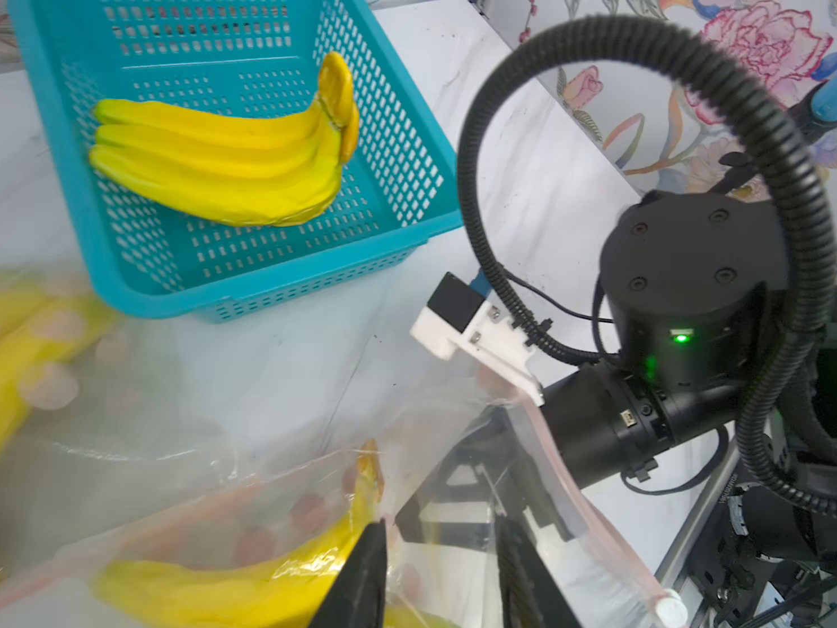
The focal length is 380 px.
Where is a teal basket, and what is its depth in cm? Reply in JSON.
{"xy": [229, 57], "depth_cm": 41.5}
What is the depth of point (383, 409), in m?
0.334
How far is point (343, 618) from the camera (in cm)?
6.5
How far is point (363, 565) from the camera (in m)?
0.078
